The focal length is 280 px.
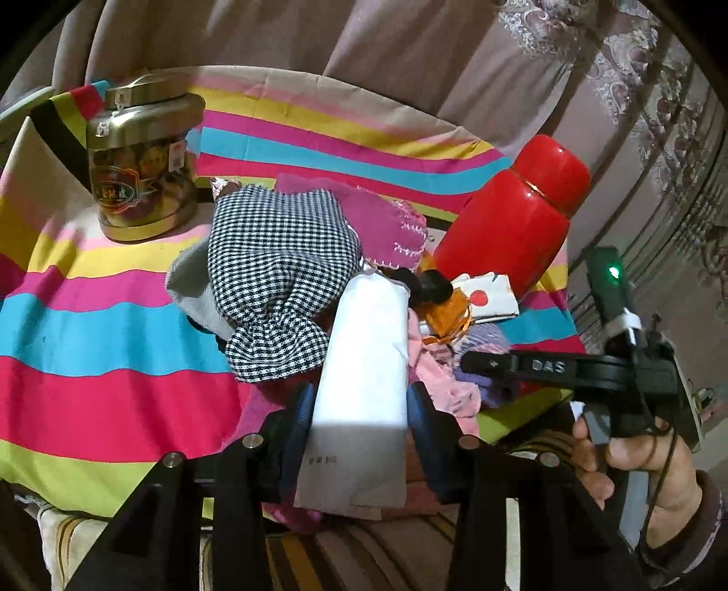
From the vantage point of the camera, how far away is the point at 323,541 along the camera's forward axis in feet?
0.407

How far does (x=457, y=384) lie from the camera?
7.68 inches

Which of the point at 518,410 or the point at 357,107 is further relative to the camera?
the point at 357,107

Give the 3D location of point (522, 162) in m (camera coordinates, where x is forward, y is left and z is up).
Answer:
(0.233, -0.177, 0.163)

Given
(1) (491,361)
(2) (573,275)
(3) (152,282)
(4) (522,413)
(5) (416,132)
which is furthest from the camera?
(2) (573,275)

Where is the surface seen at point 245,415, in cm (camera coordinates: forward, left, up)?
(16.7, 7.6, -6.9)

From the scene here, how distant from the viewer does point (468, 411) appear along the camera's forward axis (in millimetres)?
189

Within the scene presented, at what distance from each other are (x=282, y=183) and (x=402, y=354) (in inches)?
7.37

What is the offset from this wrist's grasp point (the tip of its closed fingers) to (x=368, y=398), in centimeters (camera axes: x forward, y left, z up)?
(-2.5, -0.4, 0.1)

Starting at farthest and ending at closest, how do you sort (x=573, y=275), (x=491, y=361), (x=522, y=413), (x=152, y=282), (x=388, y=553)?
1. (x=573, y=275)
2. (x=522, y=413)
3. (x=152, y=282)
4. (x=491, y=361)
5. (x=388, y=553)

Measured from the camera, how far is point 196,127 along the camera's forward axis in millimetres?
202

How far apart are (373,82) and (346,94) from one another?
0.065 meters

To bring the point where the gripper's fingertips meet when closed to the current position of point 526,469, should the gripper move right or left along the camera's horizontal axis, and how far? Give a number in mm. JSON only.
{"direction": "right", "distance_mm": 47}

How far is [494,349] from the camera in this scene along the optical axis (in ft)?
0.737

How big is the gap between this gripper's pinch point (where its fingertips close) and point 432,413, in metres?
0.047

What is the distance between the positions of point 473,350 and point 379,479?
0.519 feet

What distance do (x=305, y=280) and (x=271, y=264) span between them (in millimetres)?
22

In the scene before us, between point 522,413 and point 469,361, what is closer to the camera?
point 469,361

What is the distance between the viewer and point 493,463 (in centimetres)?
6.3

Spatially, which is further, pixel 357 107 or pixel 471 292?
pixel 357 107

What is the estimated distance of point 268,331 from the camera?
14.4 cm

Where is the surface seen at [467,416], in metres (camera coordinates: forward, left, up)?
(0.194, -0.084, -0.080)

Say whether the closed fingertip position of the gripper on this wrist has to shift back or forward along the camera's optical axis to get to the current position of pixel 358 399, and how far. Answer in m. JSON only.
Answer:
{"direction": "back", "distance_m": 0.026}

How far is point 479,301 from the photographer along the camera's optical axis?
25.5 cm

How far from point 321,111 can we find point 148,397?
55.8 centimetres

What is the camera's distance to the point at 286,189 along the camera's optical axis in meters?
0.224

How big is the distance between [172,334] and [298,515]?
0.160 meters
